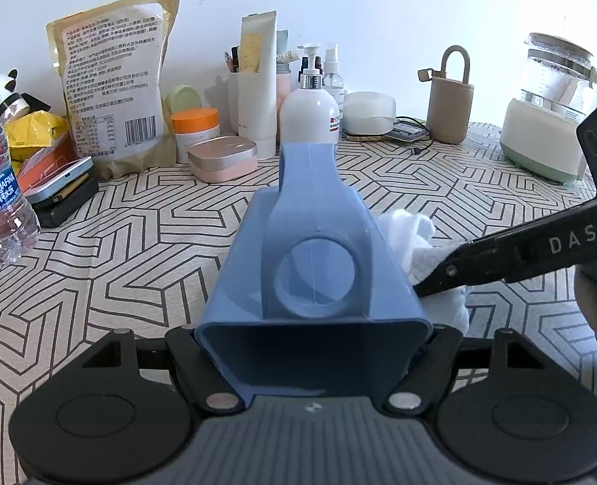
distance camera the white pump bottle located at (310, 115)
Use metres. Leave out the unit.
0.341

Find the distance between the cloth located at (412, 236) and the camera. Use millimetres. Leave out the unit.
144

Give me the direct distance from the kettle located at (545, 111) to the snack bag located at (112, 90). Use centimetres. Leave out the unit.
57.4

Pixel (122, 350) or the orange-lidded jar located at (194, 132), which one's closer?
pixel (122, 350)

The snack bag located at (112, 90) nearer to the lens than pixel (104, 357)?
no

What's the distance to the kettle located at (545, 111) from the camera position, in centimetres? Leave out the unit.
31.7

